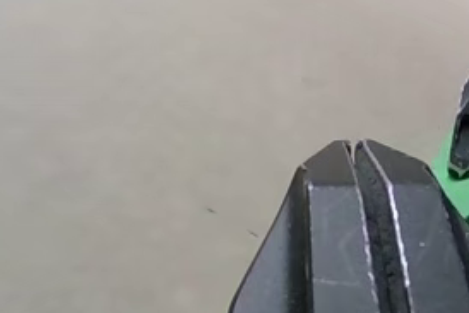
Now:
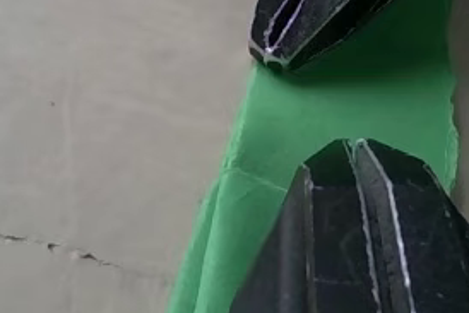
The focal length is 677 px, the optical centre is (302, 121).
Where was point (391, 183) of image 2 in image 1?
on the gripper
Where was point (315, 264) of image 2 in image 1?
on the gripper
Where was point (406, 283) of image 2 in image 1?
on the gripper
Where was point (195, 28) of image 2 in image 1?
hidden
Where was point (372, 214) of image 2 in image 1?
on the gripper
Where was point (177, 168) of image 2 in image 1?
hidden
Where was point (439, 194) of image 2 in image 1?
on the gripper
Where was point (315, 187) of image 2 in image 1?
on the gripper
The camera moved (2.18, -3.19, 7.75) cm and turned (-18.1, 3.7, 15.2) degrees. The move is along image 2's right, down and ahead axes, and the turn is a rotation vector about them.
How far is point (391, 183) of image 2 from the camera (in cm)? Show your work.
In image 1: it moves with the camera, so can't triangulate
Depth by eye ~ 7.4 cm
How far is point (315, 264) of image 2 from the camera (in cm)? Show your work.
In image 1: it moves with the camera, so can't triangulate
Depth by eye ~ 6.5 cm
